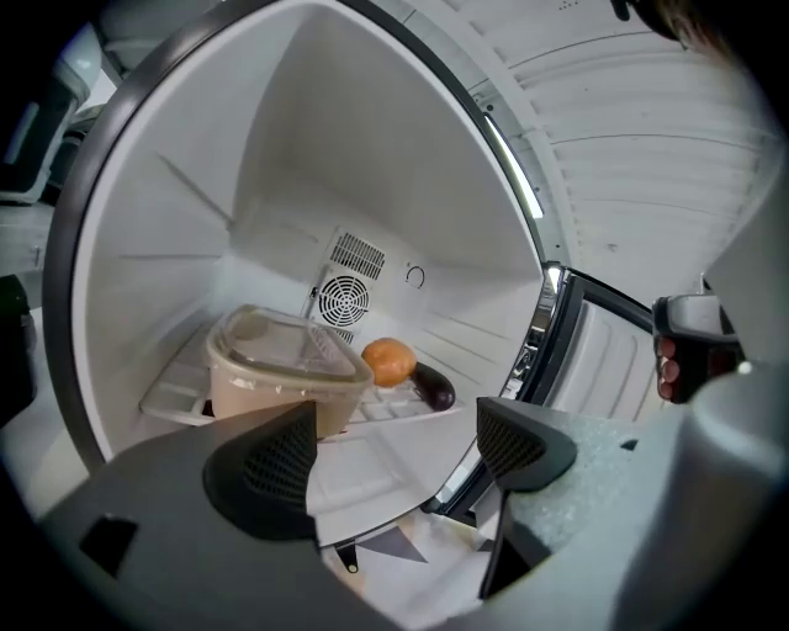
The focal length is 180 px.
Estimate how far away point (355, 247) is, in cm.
27.4
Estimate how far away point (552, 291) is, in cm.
22.3
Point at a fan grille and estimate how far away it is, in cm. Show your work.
Position in the image: (343, 301)
Endpoints: (343, 275), (343, 325)
Size in pixels = 325 - 275 = 50 px
Actual size ~ 7.9 cm
Depth = focal length * actual size / size in pixels = 180 * 7.9 / 50 = 28.4 cm
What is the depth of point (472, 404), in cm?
26.8
